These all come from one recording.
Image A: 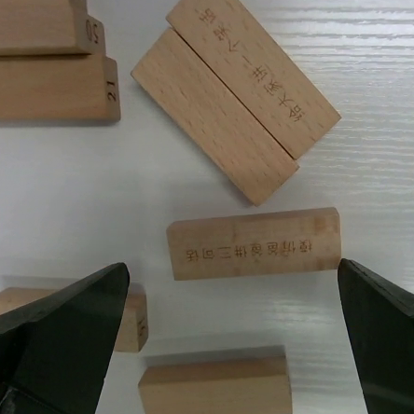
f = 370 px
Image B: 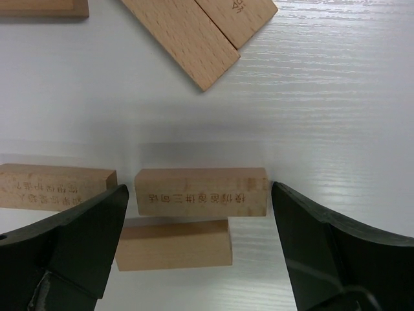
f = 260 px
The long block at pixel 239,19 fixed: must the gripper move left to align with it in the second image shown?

No

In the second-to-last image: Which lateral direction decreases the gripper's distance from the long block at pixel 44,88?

Left

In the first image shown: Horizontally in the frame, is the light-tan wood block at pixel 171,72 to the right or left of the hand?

Left

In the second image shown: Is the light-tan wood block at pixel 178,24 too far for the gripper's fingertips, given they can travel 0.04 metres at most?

Yes

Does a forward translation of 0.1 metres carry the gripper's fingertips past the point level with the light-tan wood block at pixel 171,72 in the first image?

Yes

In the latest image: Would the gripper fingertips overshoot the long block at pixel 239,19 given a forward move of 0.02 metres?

No

